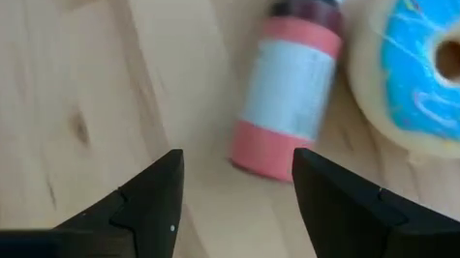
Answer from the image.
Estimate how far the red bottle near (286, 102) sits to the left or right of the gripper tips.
Right 2 cm
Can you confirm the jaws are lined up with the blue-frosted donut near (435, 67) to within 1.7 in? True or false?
False
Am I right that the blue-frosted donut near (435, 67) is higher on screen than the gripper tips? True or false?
True
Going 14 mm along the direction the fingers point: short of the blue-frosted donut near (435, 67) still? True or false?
True
